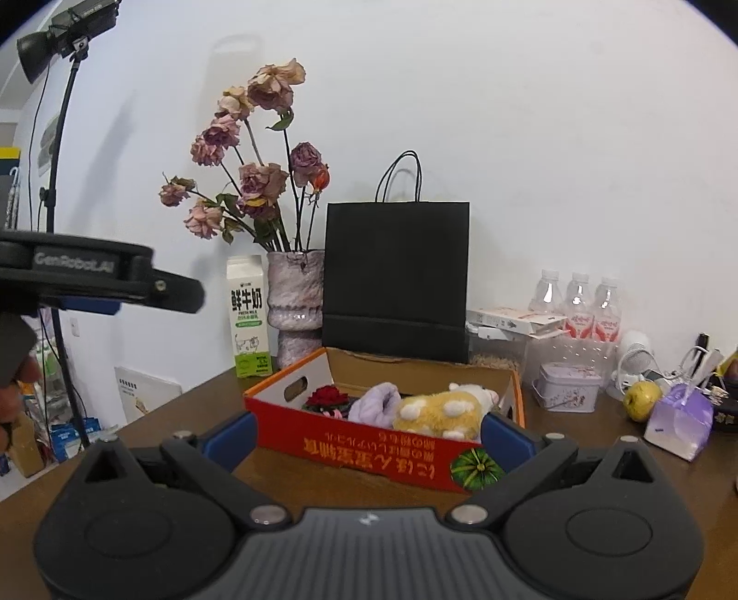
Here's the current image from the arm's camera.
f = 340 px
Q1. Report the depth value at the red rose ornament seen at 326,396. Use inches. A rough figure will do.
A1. 20 in

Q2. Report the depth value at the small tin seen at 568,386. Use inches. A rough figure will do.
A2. 19 in

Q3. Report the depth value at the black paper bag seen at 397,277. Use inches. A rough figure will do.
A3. 22 in

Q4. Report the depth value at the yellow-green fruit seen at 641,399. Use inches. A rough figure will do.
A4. 16 in

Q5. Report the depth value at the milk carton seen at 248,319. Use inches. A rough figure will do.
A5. 25 in

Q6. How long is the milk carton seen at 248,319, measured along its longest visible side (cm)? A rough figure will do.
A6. 24 cm

